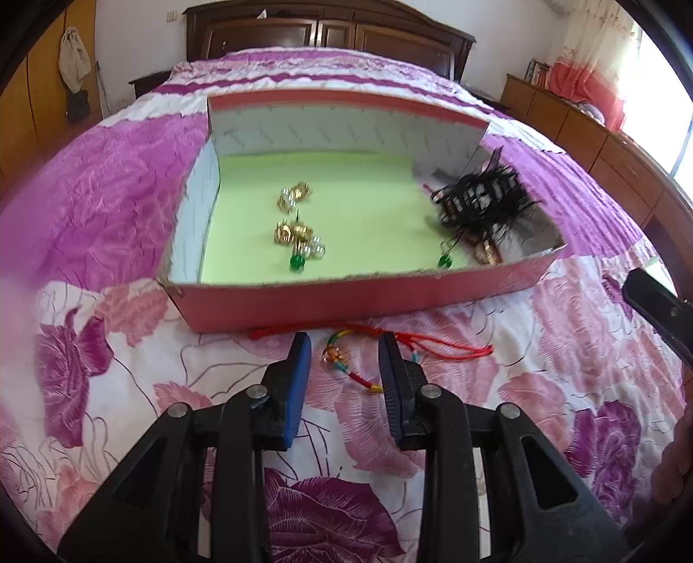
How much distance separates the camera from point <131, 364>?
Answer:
~10.4 cm
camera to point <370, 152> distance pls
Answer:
~24.1 cm
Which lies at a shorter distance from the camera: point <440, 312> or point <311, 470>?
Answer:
point <311, 470>
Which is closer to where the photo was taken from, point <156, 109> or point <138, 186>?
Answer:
point <138, 186>
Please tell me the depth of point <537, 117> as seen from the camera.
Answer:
~131.7 cm
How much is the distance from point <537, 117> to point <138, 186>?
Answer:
~228.6 cm
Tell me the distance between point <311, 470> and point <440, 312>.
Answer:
~12.0 cm
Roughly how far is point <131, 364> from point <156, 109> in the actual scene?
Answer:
~58.5 cm
